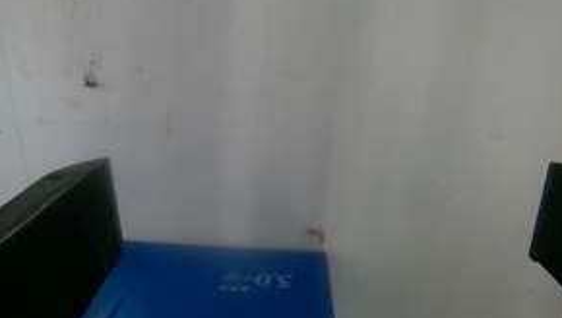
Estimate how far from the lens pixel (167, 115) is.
0.207 meters or so.
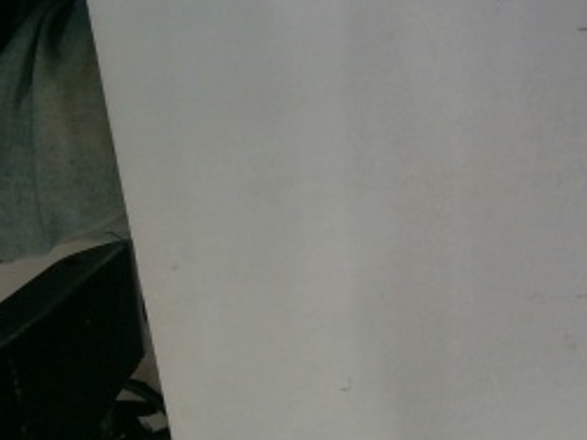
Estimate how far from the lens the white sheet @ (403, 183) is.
0.241 meters or so.
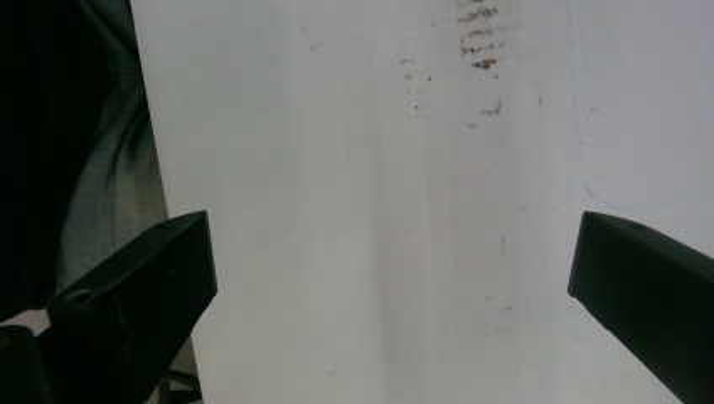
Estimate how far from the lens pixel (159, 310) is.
0.072 meters or so.
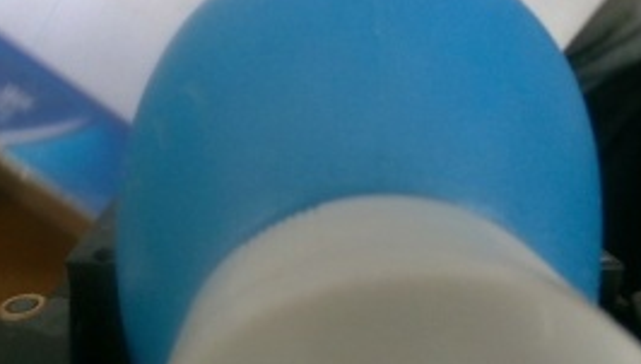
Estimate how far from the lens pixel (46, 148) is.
0.223 meters or so.
